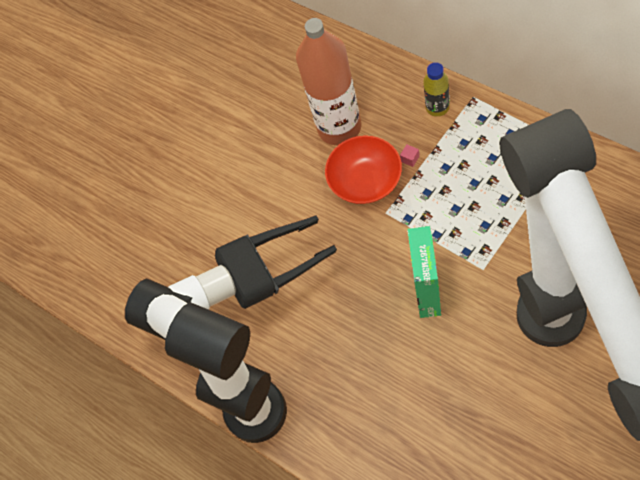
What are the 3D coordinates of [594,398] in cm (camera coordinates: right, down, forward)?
(44.6, 25.8, 144.2)

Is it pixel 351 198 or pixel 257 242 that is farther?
pixel 351 198

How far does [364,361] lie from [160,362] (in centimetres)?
36.7

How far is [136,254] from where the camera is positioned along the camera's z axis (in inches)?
66.36

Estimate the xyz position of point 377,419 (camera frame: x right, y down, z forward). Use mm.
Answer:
(96, 300, 1482)

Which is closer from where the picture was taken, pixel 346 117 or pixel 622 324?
pixel 622 324

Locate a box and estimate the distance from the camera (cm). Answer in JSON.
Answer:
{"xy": [424, 271], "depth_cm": 139.7}

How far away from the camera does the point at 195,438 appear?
229.5 cm

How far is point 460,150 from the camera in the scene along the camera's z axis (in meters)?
1.671

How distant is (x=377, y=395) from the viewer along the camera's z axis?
149.9cm

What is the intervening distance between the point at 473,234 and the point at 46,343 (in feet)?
4.577

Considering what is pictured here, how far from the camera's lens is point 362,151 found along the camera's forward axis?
1686mm

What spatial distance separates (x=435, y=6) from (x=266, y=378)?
1.032 m

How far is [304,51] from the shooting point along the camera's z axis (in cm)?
149.7

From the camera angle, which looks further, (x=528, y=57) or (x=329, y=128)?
(x=528, y=57)

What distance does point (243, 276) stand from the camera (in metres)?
1.448

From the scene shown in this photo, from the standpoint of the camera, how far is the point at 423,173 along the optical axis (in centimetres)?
166.3

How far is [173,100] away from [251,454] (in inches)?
37.25
